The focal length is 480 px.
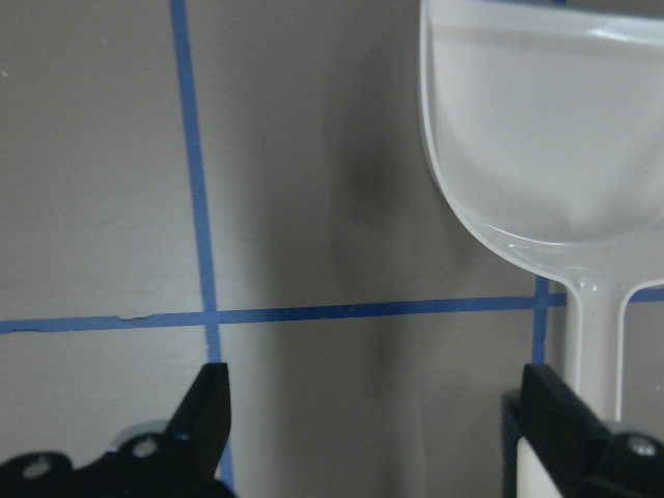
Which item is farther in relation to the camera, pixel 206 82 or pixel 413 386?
pixel 413 386

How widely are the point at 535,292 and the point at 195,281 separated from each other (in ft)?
0.80

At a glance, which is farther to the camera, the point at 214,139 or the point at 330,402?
the point at 330,402

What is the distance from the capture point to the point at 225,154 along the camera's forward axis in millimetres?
324

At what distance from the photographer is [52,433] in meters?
0.35

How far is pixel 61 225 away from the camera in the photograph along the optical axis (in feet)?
1.07

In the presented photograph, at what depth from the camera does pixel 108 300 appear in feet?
1.10

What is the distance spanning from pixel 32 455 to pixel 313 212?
0.827ft

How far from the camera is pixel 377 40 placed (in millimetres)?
316

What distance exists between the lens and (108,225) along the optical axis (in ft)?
1.07

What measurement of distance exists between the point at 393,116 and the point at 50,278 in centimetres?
26.1

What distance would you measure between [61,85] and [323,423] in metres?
0.29

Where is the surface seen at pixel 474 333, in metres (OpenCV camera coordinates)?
(0.101, 0.063, 0.351)

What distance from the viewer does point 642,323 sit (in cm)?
35.5

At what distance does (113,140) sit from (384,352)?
0.24 metres

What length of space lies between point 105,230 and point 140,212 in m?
0.03

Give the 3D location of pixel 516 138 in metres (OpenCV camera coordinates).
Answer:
(0.122, -0.074, 0.327)

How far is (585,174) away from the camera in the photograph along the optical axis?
13.16 inches

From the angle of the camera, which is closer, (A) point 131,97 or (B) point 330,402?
(A) point 131,97

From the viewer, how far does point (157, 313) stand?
1.110 feet

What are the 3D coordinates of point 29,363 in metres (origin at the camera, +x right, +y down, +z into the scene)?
(-0.219, 0.083, 0.341)
